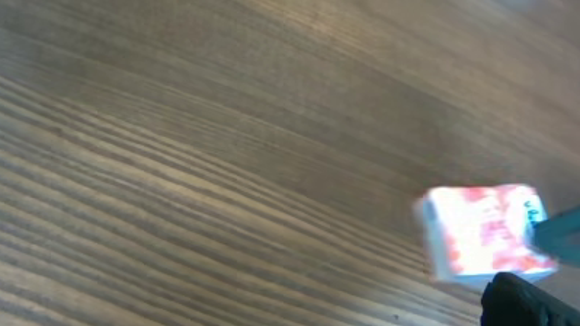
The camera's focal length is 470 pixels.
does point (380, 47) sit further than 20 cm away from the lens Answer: Yes.
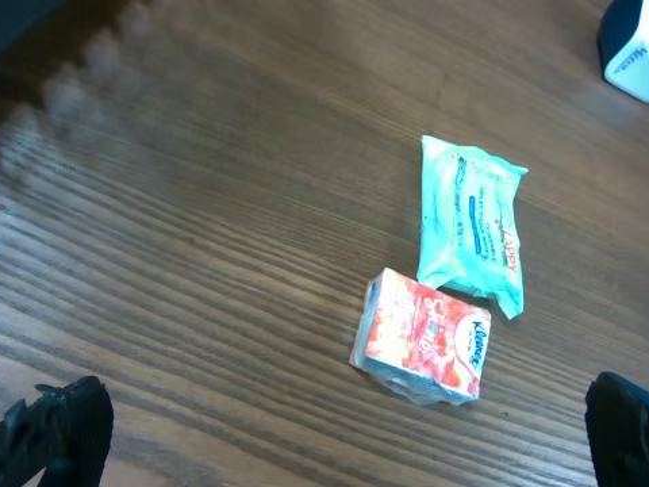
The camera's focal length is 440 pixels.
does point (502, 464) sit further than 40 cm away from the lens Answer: No.
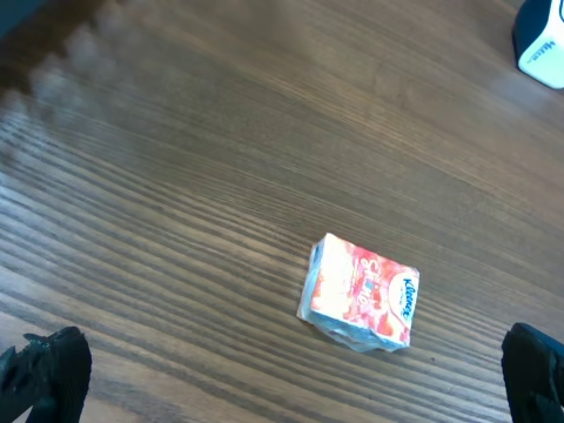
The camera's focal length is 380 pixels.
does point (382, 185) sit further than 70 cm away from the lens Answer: No.
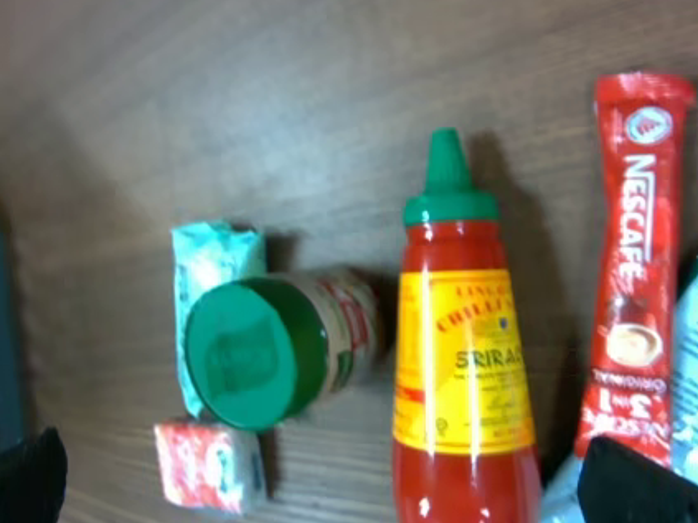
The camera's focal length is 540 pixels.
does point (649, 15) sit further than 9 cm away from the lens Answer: Yes.
